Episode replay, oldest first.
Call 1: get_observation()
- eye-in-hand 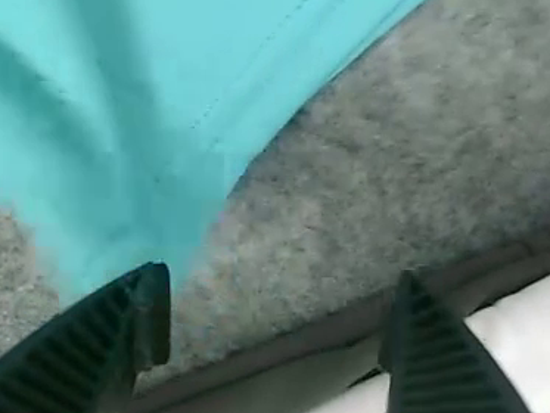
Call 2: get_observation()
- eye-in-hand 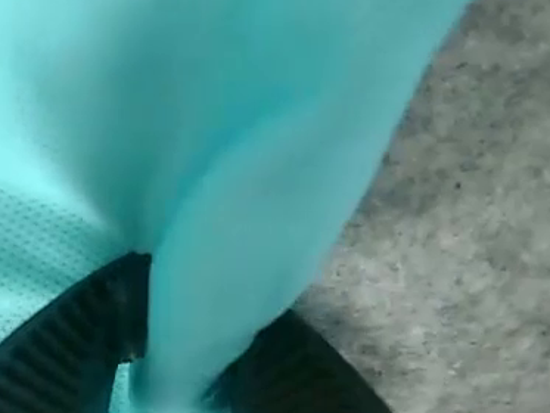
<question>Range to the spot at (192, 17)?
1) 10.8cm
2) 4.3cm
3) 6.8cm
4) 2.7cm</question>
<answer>1</answer>
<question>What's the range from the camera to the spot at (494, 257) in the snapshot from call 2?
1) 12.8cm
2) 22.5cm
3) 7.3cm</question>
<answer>1</answer>
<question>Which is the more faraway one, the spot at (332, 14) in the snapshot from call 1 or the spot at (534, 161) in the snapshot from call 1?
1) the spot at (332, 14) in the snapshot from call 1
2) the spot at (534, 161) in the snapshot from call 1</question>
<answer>2</answer>
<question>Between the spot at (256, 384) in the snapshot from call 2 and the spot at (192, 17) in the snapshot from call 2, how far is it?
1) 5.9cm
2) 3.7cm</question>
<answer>1</answer>
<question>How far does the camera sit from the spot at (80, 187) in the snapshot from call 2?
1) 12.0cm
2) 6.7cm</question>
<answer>1</answer>
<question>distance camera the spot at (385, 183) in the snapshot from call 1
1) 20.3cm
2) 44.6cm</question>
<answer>1</answer>
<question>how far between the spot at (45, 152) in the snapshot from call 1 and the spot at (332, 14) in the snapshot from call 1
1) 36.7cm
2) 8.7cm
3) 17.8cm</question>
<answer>2</answer>
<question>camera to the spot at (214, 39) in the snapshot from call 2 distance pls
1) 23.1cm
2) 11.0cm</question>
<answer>2</answer>
